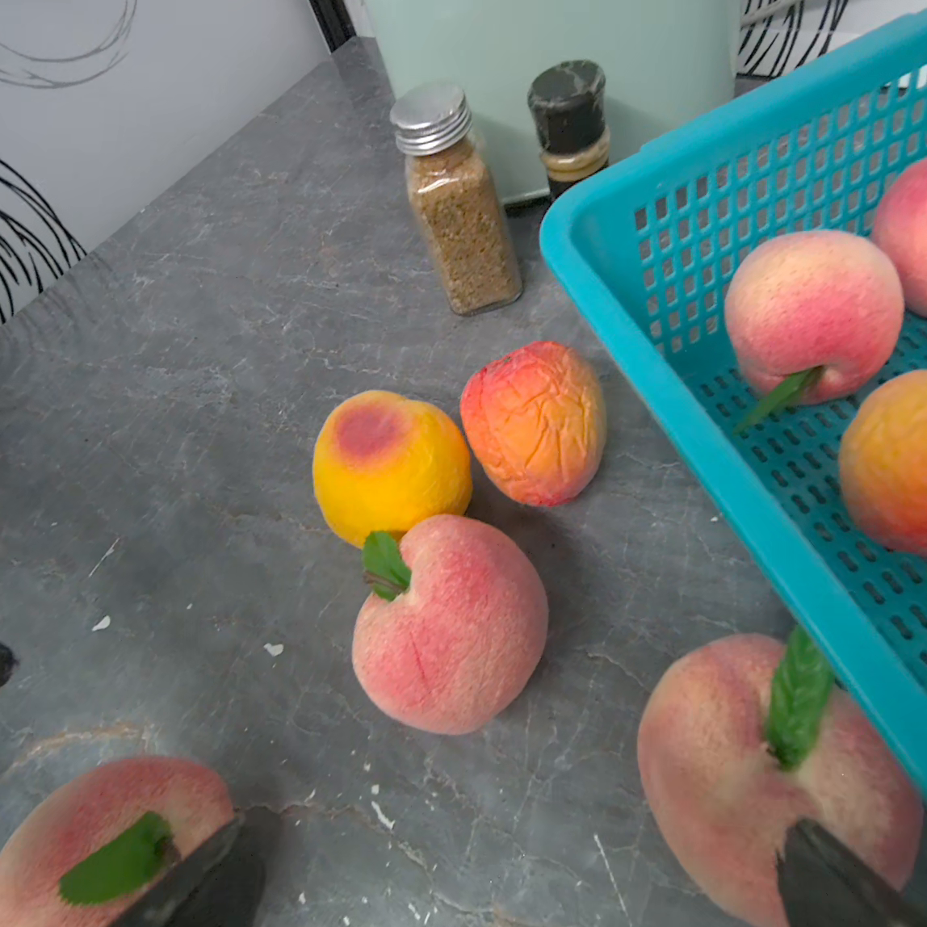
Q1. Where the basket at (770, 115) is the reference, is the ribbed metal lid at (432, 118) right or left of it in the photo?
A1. Left

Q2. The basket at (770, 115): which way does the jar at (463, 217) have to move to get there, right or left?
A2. Right

